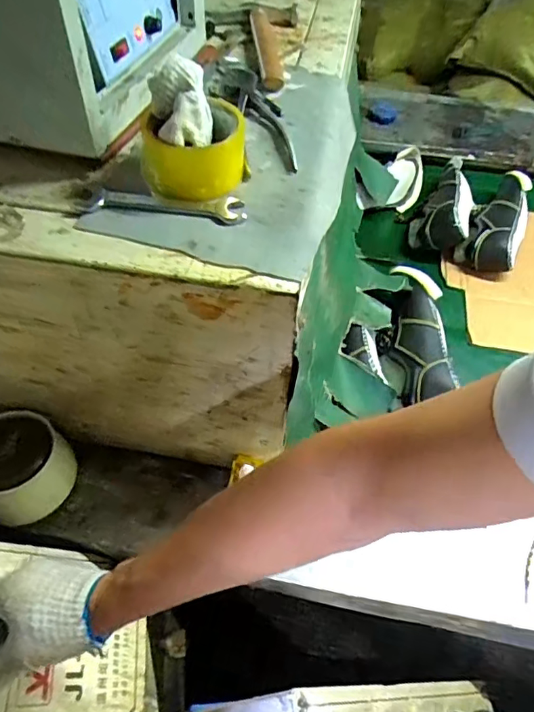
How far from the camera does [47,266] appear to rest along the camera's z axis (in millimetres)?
430

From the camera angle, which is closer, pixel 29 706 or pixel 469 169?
pixel 29 706

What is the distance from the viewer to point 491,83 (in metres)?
1.602

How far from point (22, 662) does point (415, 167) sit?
1063mm

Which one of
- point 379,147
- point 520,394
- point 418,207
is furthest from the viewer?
point 379,147

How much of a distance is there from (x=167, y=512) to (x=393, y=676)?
2.651 feet

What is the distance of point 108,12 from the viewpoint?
0.502 meters

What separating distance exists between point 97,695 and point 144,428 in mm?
291

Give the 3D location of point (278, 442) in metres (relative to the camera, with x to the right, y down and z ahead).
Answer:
(0.013, 0.102, 0.597)

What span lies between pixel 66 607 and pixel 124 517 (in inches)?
7.71

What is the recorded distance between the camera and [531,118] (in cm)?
121.6

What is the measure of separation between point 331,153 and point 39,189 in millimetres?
292

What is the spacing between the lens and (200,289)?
1.358 feet

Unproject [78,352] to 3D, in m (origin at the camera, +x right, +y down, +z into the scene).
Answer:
(-0.190, -0.004, 0.514)

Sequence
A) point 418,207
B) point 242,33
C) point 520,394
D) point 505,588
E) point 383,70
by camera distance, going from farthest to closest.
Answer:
1. point 383,70
2. point 418,207
3. point 242,33
4. point 505,588
5. point 520,394

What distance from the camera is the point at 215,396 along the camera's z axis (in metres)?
0.534

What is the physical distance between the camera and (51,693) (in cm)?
52.4

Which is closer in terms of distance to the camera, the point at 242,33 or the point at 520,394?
the point at 520,394

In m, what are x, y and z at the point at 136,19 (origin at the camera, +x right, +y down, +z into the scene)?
(-0.140, -0.362, 0.547)

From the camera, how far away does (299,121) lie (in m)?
0.554

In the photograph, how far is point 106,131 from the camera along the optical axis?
482 millimetres

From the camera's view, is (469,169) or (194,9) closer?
(194,9)

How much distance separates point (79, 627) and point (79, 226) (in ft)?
1.138
